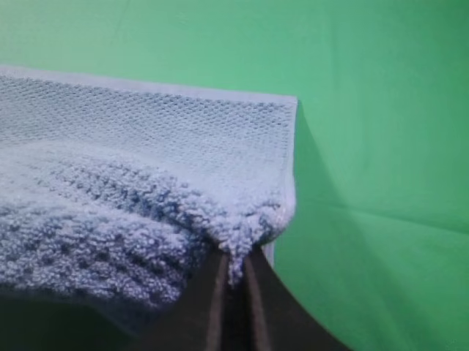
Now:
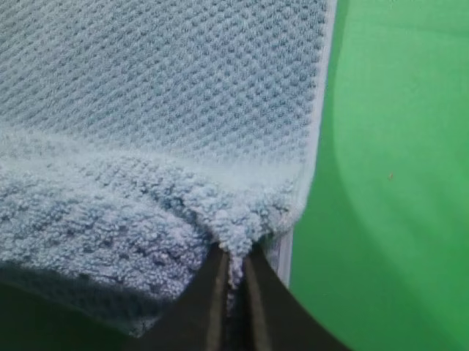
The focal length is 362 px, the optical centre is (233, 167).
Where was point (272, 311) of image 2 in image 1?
on the gripper
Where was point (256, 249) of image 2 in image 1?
on the gripper
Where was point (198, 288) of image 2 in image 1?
on the gripper
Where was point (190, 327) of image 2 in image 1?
on the gripper
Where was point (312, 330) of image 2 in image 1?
on the gripper
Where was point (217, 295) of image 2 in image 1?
on the gripper
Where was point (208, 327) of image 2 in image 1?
on the gripper
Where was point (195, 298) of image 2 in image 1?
on the gripper
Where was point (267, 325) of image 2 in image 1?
on the gripper
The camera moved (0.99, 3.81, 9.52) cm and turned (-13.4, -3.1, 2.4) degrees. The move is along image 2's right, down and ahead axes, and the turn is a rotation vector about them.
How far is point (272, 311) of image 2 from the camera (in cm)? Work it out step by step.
Match in image 1: it moves with the camera, so can't triangulate
Depth ≈ 8.0 cm
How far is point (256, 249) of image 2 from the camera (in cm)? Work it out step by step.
Match in image 1: it moves with the camera, so can't triangulate
Depth ≈ 11.1 cm
